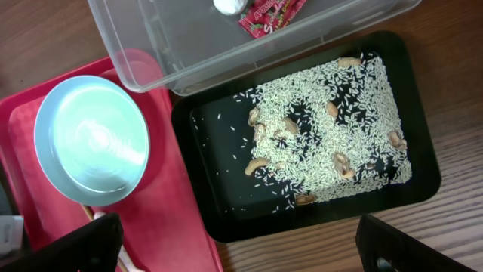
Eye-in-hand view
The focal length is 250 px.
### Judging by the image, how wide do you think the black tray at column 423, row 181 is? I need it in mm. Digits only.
191

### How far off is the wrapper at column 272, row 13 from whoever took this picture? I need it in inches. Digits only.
11.4

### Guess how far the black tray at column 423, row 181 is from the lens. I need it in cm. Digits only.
26.6

